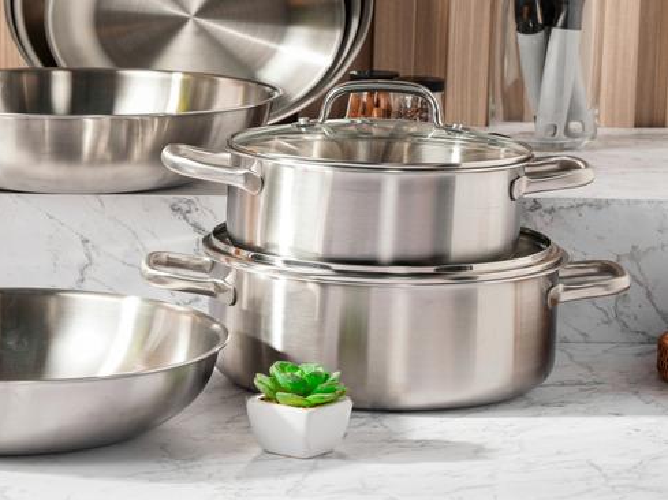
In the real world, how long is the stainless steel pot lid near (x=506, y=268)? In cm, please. 24 cm.
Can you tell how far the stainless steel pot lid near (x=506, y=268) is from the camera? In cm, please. 145 cm.
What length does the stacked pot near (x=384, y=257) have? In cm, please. 31 cm.
